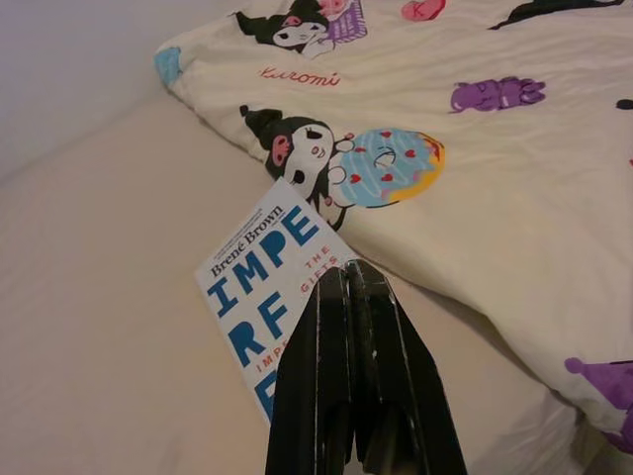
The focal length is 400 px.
(1) Compared with the book @ (263, 287), is point (528, 361) closer to the camera?
Solution: yes
(2) Which is closer to the camera if you compare point (361, 352) and point (201, 296)?
Solution: point (361, 352)
(3) Straight-line distance, point (443, 200) to the book @ (263, 287), in cm? Leave out the unit.
Solution: 19.1
